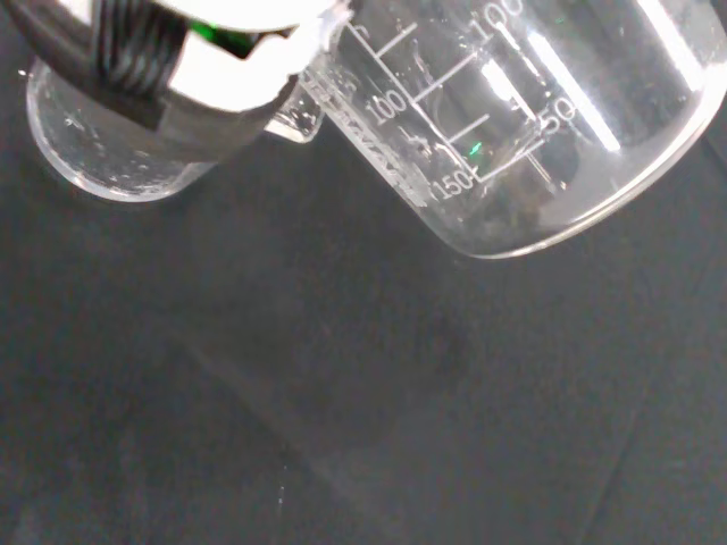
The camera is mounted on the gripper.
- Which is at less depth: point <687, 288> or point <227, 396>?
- Point <227, 396>.
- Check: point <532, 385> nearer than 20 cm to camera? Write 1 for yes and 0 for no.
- 0
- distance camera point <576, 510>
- Approximately 36.0 cm.
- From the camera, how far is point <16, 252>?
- Approximately 22.9 cm.
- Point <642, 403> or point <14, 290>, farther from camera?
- Point <642, 403>.
